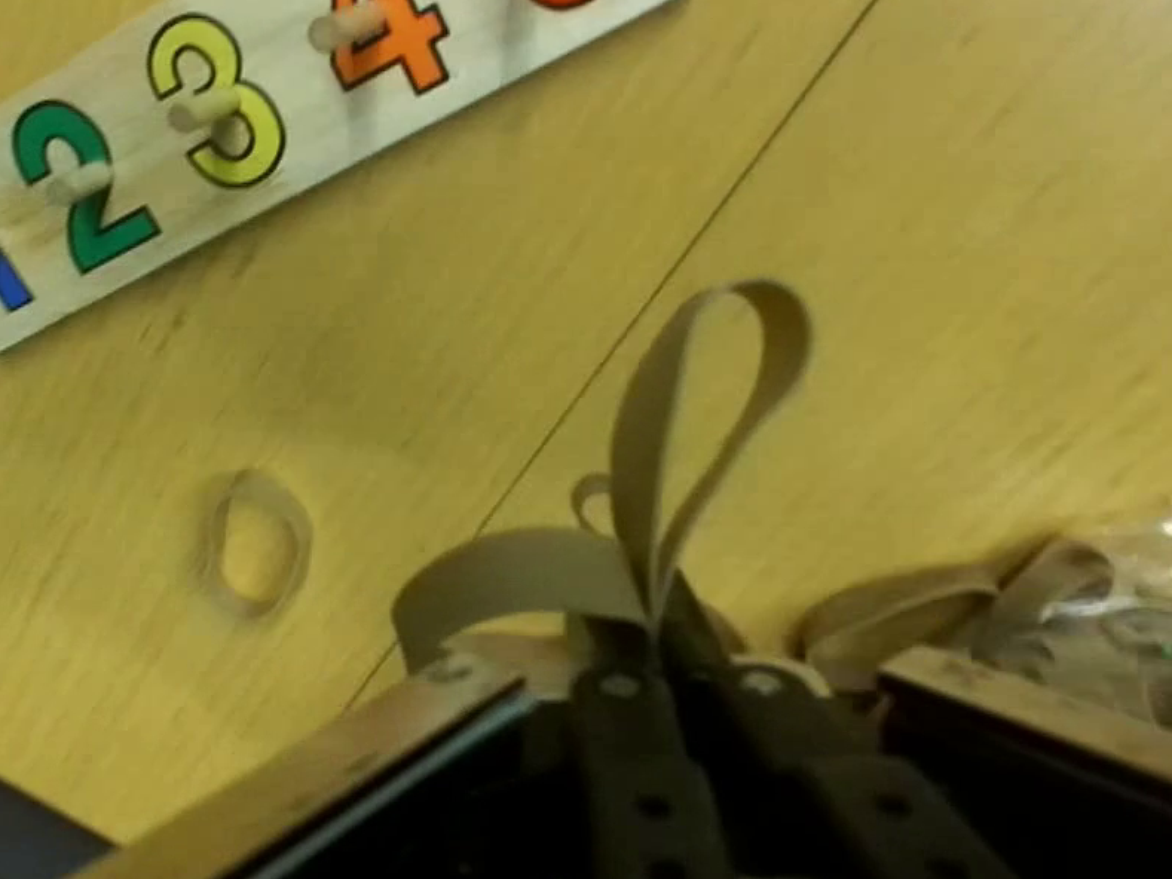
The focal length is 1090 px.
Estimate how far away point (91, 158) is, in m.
0.277
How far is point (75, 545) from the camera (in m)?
0.352
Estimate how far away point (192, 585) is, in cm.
35.0
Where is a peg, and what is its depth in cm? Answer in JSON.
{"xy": [207, 107], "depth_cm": 26.0}
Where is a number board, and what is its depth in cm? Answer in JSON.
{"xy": [23, 248], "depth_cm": 29.3}
